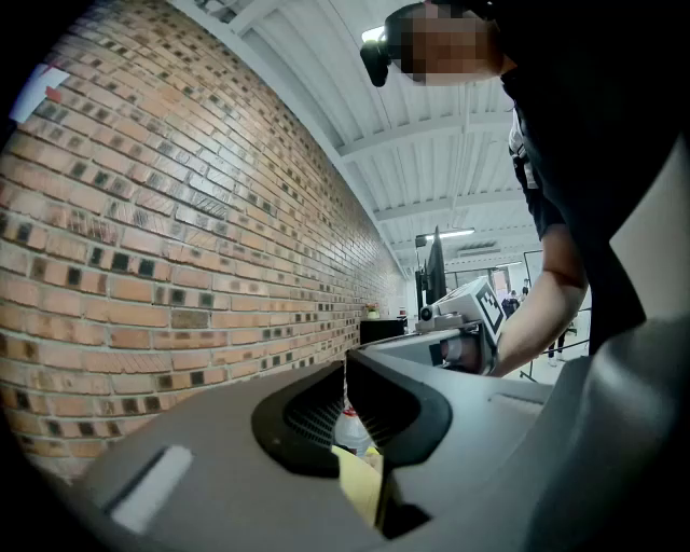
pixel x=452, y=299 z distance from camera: 17.4cm
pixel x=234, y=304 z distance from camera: 50.3cm
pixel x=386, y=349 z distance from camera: 12.9cm
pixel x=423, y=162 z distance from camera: 165.0cm
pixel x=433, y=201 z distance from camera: 241.7cm
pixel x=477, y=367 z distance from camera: 12.5cm
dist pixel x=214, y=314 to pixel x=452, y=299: 61.4cm
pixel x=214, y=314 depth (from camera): 43.0cm
